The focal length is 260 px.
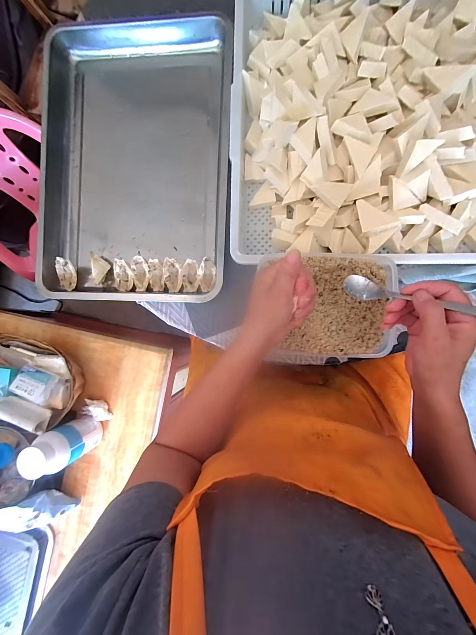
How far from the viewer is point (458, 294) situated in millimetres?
273

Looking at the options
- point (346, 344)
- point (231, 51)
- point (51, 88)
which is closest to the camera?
point (346, 344)

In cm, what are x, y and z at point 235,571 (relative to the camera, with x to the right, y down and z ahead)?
(-0.2, 16.6, 17.2)

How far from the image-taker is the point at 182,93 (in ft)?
1.707

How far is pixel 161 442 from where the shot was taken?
13.61 inches

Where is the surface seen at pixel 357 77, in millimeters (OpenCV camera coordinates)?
(185, -370, 404)

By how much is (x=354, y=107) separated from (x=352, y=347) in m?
0.362

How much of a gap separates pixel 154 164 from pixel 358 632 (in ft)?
2.062

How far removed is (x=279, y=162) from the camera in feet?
1.350

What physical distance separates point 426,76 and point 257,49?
0.270m

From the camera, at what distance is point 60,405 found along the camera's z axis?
1.912ft

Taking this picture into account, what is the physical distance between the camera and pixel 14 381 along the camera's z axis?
1.838 feet

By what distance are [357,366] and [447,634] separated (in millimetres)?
367

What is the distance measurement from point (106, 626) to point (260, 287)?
27.8cm

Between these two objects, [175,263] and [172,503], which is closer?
[172,503]

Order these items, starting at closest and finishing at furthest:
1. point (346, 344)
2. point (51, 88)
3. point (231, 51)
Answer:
point (346, 344)
point (231, 51)
point (51, 88)

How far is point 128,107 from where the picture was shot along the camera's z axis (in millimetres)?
510

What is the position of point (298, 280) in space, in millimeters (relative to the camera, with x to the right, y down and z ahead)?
(69, -42, 297)

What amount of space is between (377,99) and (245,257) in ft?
0.973

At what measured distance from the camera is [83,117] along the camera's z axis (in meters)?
0.514

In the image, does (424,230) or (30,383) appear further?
(30,383)

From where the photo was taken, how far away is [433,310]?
0.269 m

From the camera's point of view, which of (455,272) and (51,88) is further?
(51,88)
